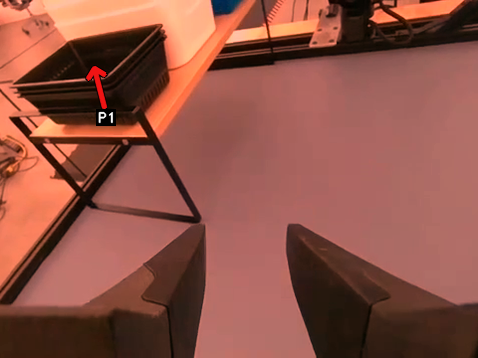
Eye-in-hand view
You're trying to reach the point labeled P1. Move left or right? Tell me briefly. left
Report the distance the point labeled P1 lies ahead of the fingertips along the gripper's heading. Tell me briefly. 13.9 in along the approach axis.
